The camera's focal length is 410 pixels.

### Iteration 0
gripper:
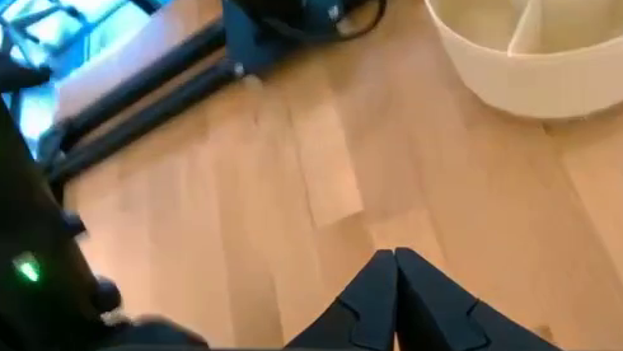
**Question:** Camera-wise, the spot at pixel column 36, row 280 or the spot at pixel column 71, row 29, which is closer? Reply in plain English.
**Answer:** That's the spot at pixel column 36, row 280.

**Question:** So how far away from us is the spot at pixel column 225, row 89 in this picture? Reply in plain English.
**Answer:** Its depth is about 0.46 metres.

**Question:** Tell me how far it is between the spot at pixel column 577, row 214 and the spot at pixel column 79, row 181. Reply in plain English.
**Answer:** approx 0.55 metres


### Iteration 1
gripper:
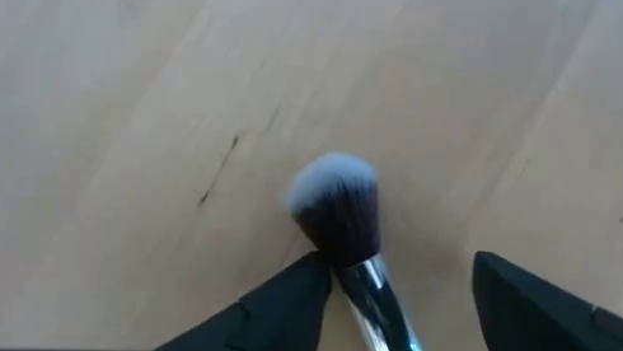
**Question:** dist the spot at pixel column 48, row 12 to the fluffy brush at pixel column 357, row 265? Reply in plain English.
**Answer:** Somewhere around 0.09 metres.

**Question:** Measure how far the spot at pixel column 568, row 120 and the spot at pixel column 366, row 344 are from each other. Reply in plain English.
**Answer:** The distance is about 0.07 metres.


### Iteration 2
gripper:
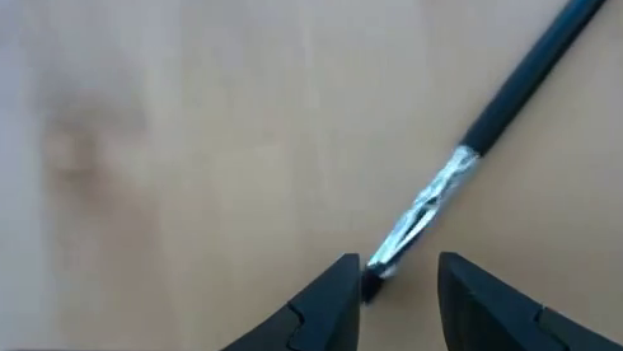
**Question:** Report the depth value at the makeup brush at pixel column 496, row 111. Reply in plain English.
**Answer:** The depth is 0.11 metres.

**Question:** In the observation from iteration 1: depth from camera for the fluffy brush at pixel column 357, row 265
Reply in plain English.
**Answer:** Somewhere near 0.09 metres.


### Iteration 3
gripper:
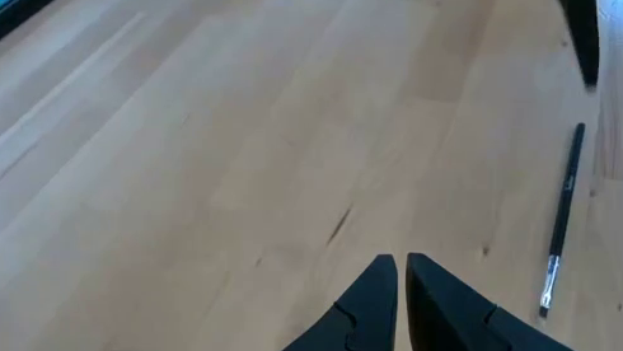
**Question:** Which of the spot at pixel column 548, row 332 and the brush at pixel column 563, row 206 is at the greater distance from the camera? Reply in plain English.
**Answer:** The brush at pixel column 563, row 206, I'd say.

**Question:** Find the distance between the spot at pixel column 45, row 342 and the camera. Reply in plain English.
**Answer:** Somewhere near 0.25 metres.

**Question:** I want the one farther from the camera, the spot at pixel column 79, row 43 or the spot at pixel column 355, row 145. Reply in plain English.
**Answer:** The spot at pixel column 79, row 43 is the more distant one.

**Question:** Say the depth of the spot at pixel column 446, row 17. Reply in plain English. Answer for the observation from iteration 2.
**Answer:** It's roughly 0.12 metres from the lens.

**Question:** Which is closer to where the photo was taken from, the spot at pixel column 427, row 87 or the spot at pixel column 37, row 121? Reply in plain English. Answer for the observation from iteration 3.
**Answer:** The spot at pixel column 427, row 87, it seems.

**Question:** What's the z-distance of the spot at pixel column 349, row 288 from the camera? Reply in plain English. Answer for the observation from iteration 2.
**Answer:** Its depth is about 0.08 metres.

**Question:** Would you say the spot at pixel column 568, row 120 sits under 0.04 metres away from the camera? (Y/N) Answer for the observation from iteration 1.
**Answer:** N

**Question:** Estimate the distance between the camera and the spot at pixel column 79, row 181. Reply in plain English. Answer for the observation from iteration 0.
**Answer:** 0.55 metres or so.

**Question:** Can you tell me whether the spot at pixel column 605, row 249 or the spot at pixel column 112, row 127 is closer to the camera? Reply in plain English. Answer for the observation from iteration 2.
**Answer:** The spot at pixel column 605, row 249, I think.

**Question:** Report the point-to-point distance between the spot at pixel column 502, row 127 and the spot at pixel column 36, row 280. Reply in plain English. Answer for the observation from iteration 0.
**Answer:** It comes to 0.29 metres.

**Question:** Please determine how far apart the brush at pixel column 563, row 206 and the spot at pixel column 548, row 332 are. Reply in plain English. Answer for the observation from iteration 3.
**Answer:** Somewhere around 0.08 metres.

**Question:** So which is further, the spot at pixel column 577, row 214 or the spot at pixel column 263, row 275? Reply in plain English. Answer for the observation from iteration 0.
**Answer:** The spot at pixel column 263, row 275 is further away.

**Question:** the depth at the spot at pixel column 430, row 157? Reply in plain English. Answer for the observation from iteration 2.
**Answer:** That's 0.12 metres.

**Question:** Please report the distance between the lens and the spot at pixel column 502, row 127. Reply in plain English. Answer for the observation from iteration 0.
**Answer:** It's about 0.29 metres away.

